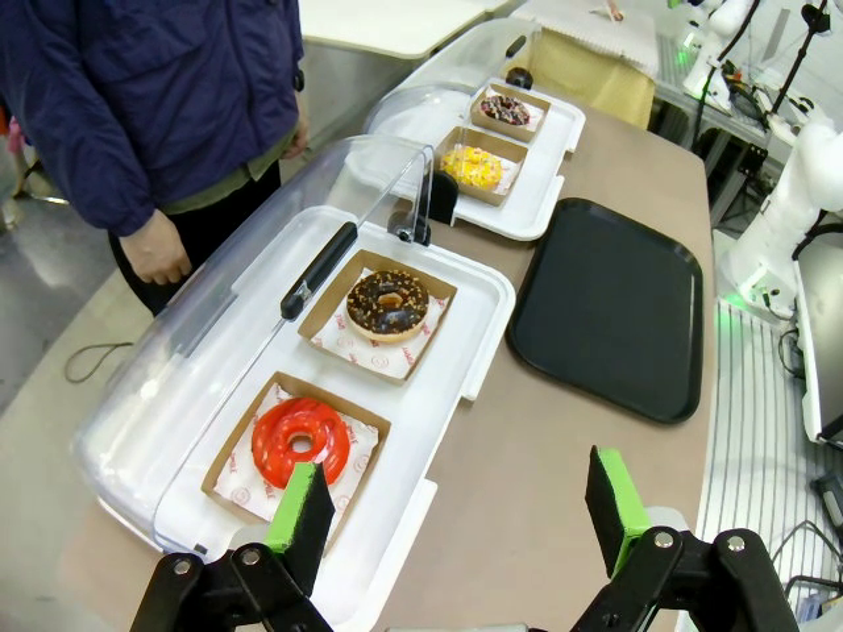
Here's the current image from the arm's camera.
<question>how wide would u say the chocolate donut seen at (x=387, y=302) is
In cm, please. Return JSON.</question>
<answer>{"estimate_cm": 9.1}</answer>
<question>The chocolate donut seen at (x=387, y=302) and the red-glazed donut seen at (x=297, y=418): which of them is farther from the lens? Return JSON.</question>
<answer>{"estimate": "chocolate donut"}</answer>
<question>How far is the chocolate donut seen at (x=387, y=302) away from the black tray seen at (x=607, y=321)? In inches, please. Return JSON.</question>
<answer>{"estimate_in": 11.3}</answer>
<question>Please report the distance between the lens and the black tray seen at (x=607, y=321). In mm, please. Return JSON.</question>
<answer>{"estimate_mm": 592}</answer>
